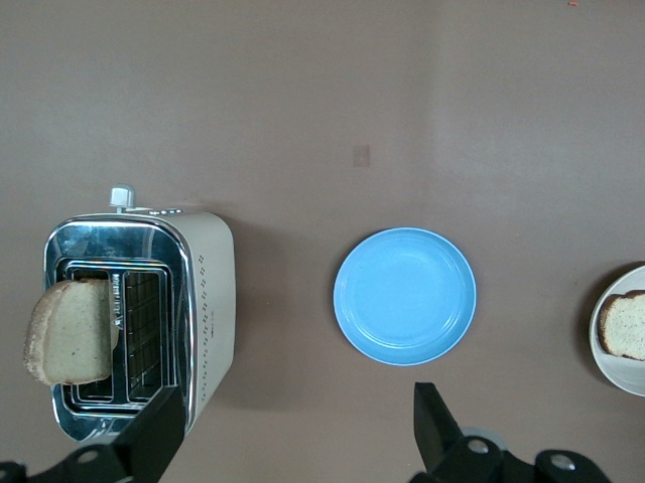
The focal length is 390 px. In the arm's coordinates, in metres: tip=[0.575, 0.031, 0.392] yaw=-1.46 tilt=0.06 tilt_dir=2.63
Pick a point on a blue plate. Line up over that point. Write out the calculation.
Blue plate: at (404, 289)
Going straight down, the gripper lands at: (328, 251)
Offset right in the picture ≈ 0.108 m
Offset up in the picture ≈ -0.056 m
Picture right, in the arm's axes = (cos(yaw), sin(yaw)) = (cos(-1.46), sin(-1.46)) = (0.111, -0.994)
Picture up, in the arm's axes = (-sin(yaw), cos(yaw)) = (0.994, 0.111)
Move = offset right × picture right + offset up × picture up = 0.108 × (0.111, -0.994) + (-0.056) × (0.994, 0.111) = (-0.044, -0.114) m
Target = tip + move = (0.575, 0.031) + (-0.044, -0.114) = (0.531, -0.083) m
Length of the move = √((-0.044)² + (-0.114)²) = 0.122 m
Lined up before moving (within 0.02 m)? 0.122 ≥ 0.02, so no
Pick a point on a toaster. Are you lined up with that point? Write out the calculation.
Toaster: at (164, 261)
Going straight down, the gripper lands at: (328, 251)
Offset right in the picture ≈ -0.154 m
Offset up in the picture ≈ 0.021 m, ignoring height (the point only appears below the landing spot because of the viewpoint)
Picture right, in the arm's axes = (cos(yaw), sin(yaw)) = (cos(-1.46), sin(-1.46)) = (0.111, -0.994)
Picture up, in the arm's axes = (-sin(yaw), cos(yaw)) = (0.994, 0.111)
Move = offset right × picture right + offset up × picture up = -0.154 × (0.111, -0.994) + 0.021 × (0.994, 0.111) = (0.004, 0.155) m
Target = tip + move = (0.575, 0.031) + (0.004, 0.155) = (0.579, 0.186) m
Length of the move = √(0.004² + 0.155²) = 0.155 m
Lined up (within 0.02 m)? 0.155 ≥ 0.02, so no
